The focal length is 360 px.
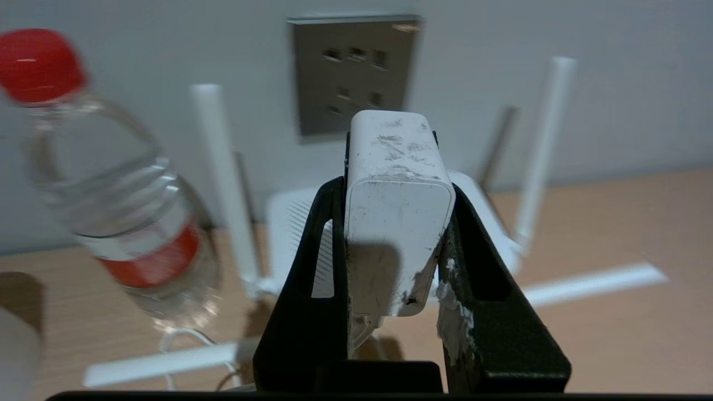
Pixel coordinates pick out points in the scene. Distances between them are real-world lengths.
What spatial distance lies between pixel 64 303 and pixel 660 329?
1.646 ft

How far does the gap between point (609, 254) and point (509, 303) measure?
0.34 meters

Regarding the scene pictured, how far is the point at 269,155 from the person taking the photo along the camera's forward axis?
0.32m

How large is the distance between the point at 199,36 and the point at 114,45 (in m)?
0.05

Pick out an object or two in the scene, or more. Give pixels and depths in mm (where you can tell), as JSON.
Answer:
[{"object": "wall socket", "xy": [356, 73]}, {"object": "adapter", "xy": [395, 206], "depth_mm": 98}, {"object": "clear water bottle", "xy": [106, 178]}]

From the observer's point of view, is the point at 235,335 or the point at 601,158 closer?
the point at 235,335

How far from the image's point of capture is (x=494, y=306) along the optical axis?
79 mm

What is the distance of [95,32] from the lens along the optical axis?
218 millimetres

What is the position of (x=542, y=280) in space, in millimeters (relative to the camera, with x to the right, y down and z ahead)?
(166, 70, 329)

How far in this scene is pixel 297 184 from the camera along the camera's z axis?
0.35 metres

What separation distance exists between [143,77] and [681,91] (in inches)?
21.10

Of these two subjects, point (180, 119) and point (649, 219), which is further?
point (649, 219)

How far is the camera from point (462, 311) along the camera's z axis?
0.262 feet

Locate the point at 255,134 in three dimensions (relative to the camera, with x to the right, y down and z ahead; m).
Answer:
(-0.085, -0.057, 0.297)

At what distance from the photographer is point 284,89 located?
0.27 meters

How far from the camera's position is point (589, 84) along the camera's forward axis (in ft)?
1.20

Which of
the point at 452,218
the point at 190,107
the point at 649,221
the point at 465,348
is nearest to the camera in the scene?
the point at 465,348

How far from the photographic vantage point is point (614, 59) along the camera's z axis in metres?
0.35
